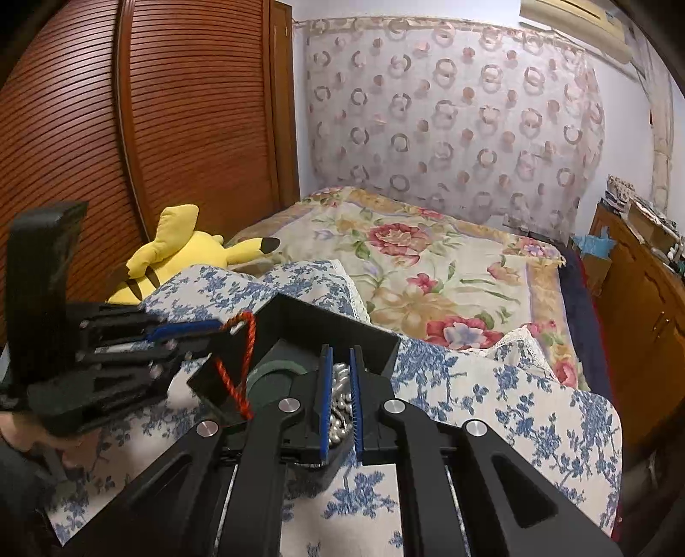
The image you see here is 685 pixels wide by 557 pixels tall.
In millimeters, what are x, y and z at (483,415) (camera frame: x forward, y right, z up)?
(199, 131, -117)

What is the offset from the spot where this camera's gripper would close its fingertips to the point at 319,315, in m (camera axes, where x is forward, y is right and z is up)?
(0.111, -0.021, 0.012)

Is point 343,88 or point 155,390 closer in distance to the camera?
point 155,390

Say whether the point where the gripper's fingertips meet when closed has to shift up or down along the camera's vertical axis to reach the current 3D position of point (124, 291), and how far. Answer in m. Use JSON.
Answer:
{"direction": "up", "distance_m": 0.030}

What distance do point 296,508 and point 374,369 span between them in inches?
5.57

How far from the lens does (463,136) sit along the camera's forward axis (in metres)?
1.47

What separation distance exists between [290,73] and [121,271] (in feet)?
6.34

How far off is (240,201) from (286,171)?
479 millimetres

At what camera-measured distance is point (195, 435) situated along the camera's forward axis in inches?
2.36

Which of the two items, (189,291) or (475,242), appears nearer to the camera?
(189,291)

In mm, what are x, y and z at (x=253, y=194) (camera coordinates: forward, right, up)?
(1141, -415, 446)

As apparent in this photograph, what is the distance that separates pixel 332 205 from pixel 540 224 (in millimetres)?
1547

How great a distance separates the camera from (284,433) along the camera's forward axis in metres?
0.07

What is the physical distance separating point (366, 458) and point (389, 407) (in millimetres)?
18

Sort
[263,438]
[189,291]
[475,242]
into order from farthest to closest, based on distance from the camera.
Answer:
[475,242] > [189,291] > [263,438]

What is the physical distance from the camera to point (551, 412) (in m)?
0.18

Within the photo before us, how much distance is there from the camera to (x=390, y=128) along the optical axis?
167.3cm

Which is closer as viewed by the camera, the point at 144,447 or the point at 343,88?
the point at 144,447

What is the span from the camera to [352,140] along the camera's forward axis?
185.4 centimetres

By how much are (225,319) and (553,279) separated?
43.70 inches

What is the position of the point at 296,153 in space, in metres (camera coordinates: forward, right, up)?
(1.975, -0.373, 1.126)

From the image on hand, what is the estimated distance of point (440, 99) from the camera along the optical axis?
4.543ft

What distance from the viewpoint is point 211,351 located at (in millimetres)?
159

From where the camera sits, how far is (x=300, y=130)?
6.300 feet

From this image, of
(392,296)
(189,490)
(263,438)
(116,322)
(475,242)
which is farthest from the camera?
(475,242)

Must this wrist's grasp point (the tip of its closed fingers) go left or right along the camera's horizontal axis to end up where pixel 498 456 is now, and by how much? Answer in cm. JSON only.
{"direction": "right", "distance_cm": 4.2}

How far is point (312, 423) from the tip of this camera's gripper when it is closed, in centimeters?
5.3
